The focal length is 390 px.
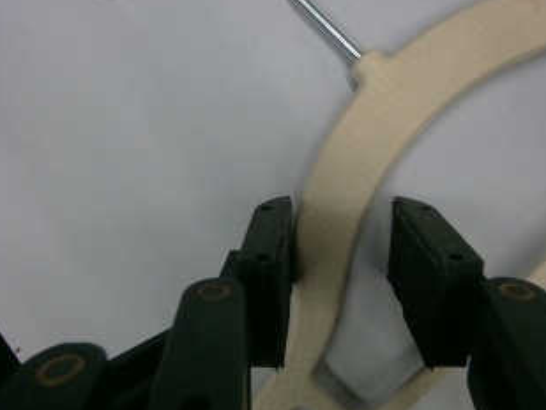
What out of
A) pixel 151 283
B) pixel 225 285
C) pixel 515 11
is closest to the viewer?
pixel 225 285

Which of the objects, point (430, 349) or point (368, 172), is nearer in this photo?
point (430, 349)

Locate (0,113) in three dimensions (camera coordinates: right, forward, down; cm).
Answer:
(-7.6, 11.6, -2.6)

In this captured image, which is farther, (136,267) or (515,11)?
(136,267)

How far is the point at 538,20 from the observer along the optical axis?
8.8cm

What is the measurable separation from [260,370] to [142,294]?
1.61 inches

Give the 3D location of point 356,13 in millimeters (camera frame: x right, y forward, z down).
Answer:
(22, 101, -51)

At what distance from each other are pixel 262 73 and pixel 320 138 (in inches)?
0.94

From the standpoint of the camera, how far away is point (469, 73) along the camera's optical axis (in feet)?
0.302

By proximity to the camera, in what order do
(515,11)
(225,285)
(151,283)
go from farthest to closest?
1. (151,283)
2. (515,11)
3. (225,285)

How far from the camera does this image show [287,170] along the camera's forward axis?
0.351ft

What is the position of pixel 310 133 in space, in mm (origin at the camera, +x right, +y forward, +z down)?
(10, 105, -20)

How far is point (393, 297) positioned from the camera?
0.106 metres

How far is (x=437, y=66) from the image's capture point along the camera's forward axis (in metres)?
0.093

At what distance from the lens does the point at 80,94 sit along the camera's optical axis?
0.369ft

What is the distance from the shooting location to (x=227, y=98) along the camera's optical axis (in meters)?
0.107

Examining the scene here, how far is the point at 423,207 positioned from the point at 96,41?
9.8cm

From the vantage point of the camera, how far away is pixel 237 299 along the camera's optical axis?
6.4cm

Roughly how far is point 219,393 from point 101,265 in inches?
3.23

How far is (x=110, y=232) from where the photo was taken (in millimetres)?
115

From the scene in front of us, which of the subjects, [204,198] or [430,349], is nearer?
[430,349]

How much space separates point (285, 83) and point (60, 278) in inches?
3.39

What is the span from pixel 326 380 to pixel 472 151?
0.077 metres
